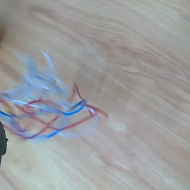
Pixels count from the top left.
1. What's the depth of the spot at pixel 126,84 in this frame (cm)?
34.6 cm.
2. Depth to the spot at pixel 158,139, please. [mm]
325 mm.
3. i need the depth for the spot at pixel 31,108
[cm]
43.0 cm.
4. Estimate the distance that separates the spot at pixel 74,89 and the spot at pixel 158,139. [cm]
12.4 cm.
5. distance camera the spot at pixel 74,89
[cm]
38.7 cm.
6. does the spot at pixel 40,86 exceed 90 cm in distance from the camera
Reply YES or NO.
NO.
